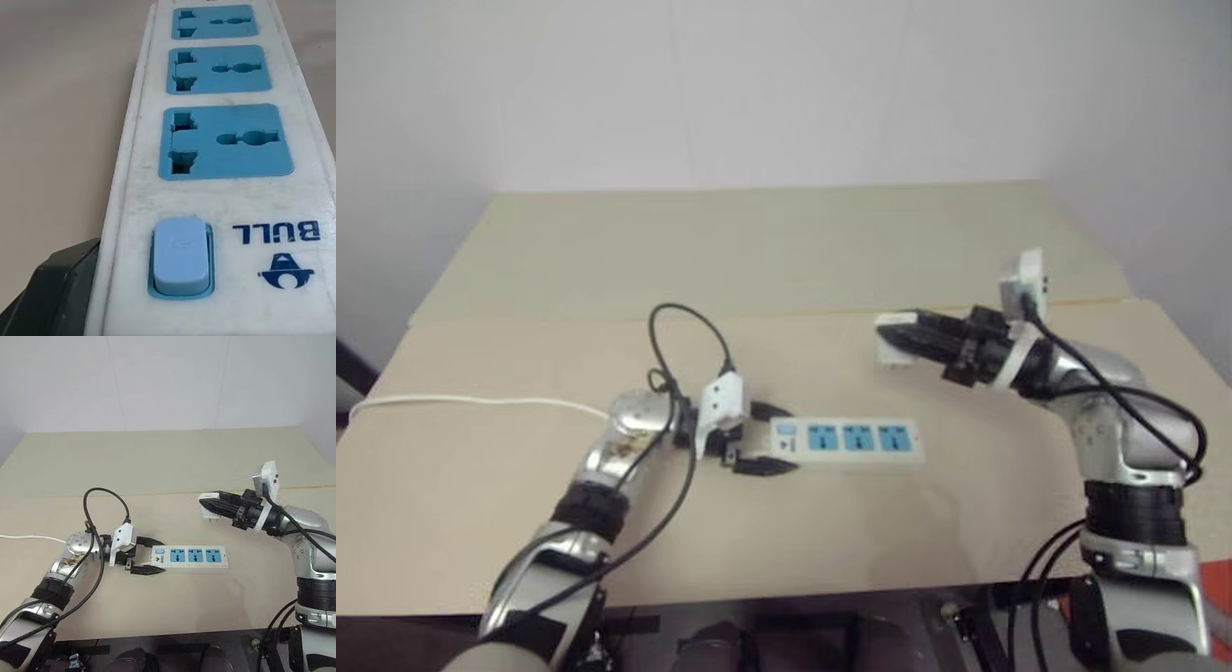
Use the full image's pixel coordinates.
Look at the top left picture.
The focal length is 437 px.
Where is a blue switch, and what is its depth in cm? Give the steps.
Location: (182, 254)
Endpoints: (150, 257), (212, 257)
Span in pixels = 212 - 150 = 62 px
True span ~ 1.2 cm
Distance = focal length * true span / span in pixels = 437 * 1.2 / 62 = 8.5 cm
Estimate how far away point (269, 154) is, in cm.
10.9
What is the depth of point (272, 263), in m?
0.084
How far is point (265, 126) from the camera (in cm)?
11.8
